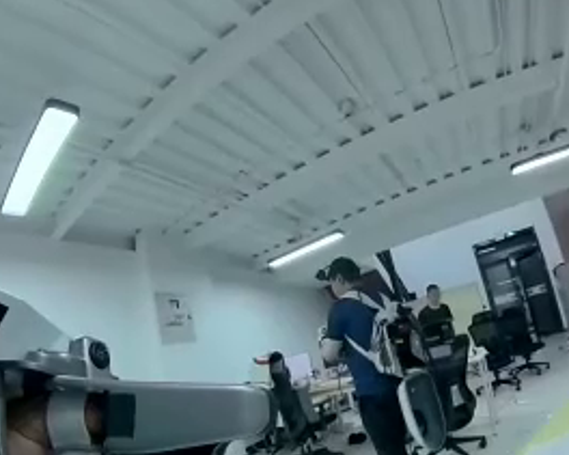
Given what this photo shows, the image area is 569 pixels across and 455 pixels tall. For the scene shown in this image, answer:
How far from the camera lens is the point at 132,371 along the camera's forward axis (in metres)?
3.072

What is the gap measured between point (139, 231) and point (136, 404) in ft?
13.359

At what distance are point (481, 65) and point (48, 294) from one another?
4.219 metres

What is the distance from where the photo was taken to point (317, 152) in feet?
10.313

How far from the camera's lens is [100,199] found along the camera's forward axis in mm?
3101

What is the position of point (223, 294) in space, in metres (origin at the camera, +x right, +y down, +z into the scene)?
(-0.836, 0.868, 4.331)

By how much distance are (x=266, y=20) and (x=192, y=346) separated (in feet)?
10.536

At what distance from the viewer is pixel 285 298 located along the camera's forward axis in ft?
17.537

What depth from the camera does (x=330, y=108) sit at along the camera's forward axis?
2620mm

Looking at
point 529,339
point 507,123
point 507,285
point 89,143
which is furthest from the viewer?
point 507,285

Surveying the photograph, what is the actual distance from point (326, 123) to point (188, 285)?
2450 mm

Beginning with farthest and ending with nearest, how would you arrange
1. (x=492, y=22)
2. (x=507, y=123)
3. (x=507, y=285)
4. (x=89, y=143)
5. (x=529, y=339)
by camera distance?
(x=507, y=285)
(x=529, y=339)
(x=507, y=123)
(x=89, y=143)
(x=492, y=22)

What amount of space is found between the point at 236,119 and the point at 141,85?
2.441 ft

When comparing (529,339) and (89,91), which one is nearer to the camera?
(89,91)

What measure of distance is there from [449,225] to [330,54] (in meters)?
3.168

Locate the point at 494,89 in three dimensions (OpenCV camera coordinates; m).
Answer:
(1.669, -1.240, 2.383)

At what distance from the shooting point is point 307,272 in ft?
18.046

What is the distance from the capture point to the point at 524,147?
3.366m

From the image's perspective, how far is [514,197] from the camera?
3855 mm

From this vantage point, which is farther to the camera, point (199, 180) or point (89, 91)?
point (199, 180)

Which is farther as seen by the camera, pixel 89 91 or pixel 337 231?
pixel 337 231

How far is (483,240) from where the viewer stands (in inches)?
217.54

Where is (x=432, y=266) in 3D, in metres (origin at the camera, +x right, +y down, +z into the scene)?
(2.695, 0.635, 5.570)
